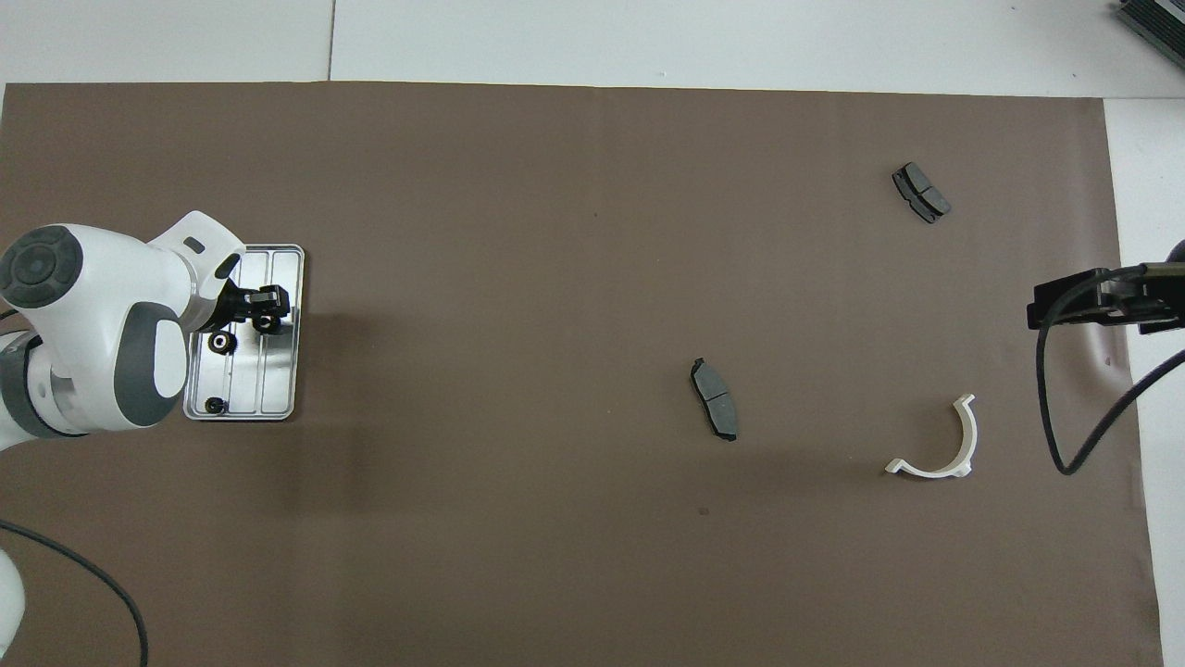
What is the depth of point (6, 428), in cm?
53.8
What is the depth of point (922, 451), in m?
0.860
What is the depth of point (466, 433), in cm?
85.8
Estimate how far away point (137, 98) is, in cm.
92.6
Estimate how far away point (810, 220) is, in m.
0.902
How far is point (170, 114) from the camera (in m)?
0.924
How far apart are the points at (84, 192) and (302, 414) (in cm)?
45.7
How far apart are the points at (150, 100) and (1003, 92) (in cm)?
125.2
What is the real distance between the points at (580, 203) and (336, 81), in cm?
40.2
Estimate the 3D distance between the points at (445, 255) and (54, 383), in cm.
46.4
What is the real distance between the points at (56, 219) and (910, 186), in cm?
120.8
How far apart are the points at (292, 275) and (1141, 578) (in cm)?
122.2
